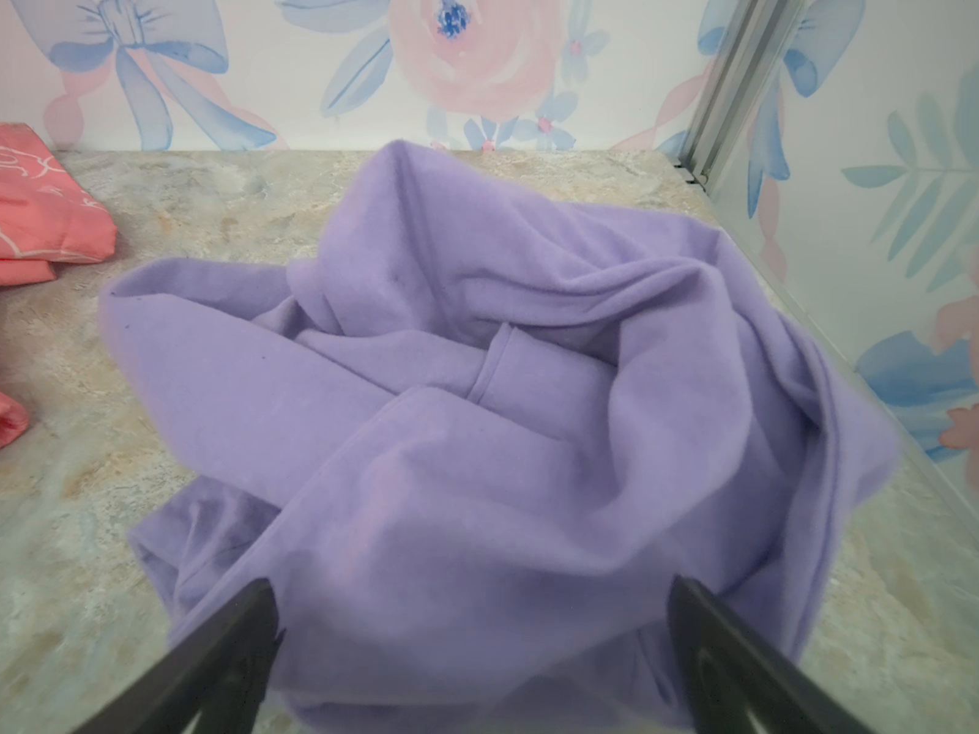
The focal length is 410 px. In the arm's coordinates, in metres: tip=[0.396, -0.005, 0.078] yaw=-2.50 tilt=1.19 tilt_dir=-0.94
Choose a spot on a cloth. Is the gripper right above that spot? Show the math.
Cloth: at (5, 212)
Where the gripper would land: (462, 655)
Offset right in the picture ≈ -0.248 m
Offset up in the picture ≈ 0.181 m
Picture right, in the arm's axes = (cos(yaw), sin(yaw)) = (cos(-2.50), sin(-2.50)) = (-0.801, -0.598)
Picture up, in the arm's axes = (-sin(yaw), cos(yaw)) = (0.598, -0.801)
Move = offset right × picture right + offset up × picture up = -0.248 × (-0.801, -0.598) + 0.181 × (0.598, -0.801) = (0.307, 0.003) m
Goal = tip + move = (0.396, -0.005) + (0.307, 0.003) = (0.703, -0.002) m
Distance to move = √(0.307² + 0.003²) = 0.307 m
Lined up (within 0.02 m)? 0.307 ≥ 0.02, so no
